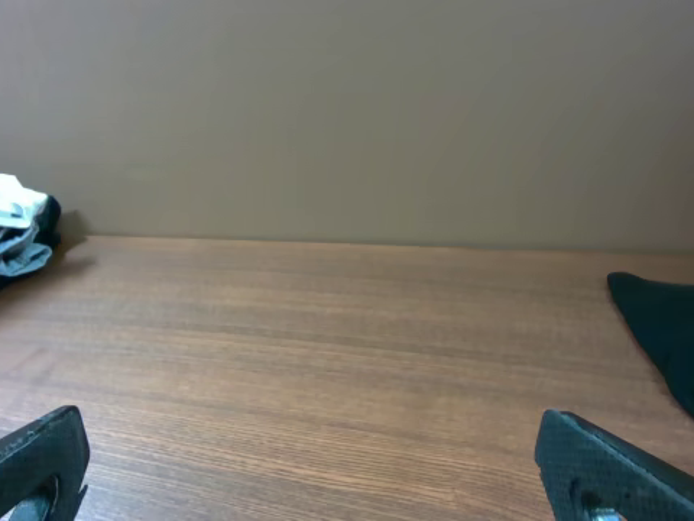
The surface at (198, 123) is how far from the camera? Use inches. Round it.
roughly 24 inches
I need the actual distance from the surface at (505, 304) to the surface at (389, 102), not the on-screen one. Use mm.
roughly 265 millimeters
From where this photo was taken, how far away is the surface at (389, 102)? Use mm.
roughly 553 millimeters
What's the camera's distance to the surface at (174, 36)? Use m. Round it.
roughly 0.56 meters
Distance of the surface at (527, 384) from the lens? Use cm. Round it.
roughly 38 centimeters
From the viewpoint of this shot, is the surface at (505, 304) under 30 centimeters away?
no
